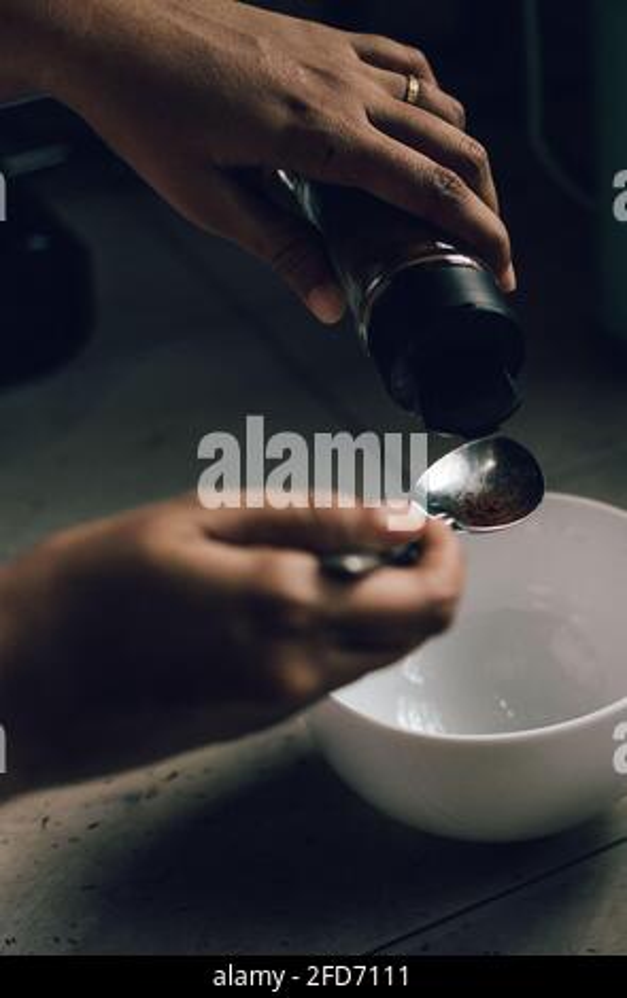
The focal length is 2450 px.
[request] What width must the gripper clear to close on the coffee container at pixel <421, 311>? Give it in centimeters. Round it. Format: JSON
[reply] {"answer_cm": 4}
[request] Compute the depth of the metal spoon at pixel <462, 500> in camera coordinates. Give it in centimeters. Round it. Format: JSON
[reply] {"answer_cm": 82}
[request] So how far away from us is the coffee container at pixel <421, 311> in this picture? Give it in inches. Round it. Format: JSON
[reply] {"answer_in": 29}
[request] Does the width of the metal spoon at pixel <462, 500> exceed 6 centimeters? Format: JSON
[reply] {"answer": false}
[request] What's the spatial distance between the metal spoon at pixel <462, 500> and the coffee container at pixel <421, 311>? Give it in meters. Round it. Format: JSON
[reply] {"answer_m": 0.10}
